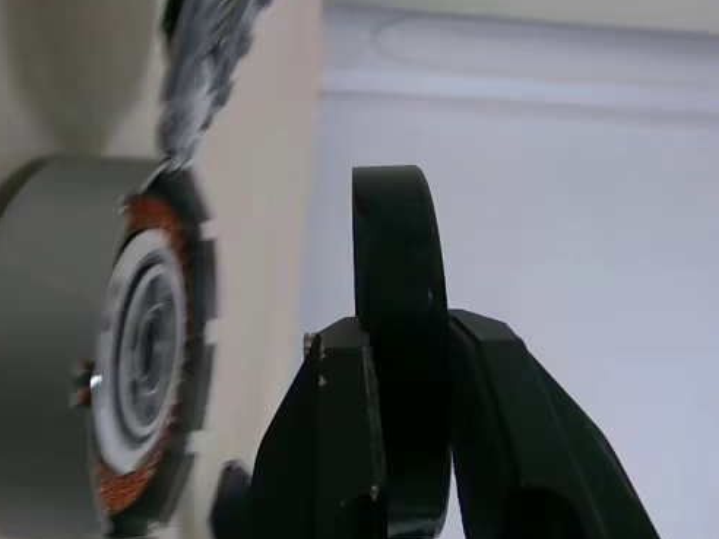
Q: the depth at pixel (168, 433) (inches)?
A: 6.0
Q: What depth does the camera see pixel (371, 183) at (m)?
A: 0.115
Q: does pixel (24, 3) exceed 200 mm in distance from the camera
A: No.
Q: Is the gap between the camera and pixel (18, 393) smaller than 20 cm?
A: Yes.
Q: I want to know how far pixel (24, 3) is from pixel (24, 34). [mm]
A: 6
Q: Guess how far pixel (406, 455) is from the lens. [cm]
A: 9.2
